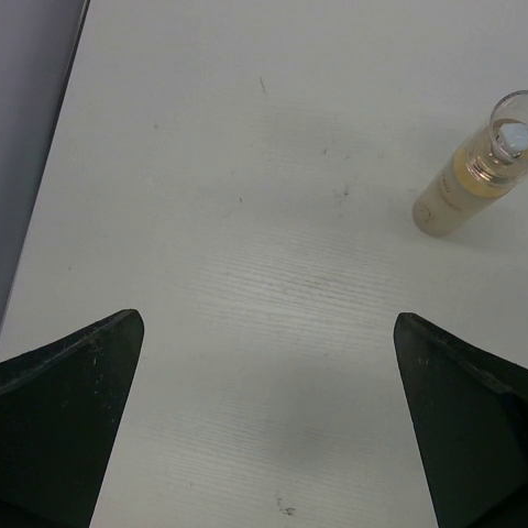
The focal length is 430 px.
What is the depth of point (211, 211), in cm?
39.2
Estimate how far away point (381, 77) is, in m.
0.40
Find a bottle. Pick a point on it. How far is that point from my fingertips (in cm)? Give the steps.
Where the fingertips would meet: pixel (267, 320), depth ~ 14.9 cm
Bottle: pixel (475, 177), depth ~ 25.6 cm
Ahead = object depth - fingertip depth = 25.6 - 14.9 = 10.7 cm
Right of the fingertips ~ 12.1 cm
Down from the fingertips ~ -7.3 cm
Total distance = sqrt(ahead**2 + right**2 + down**2) = sqrt(10.7**2 + 12.1**2 + (-7.3)**2) = 17.7 cm
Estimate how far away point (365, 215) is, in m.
0.38
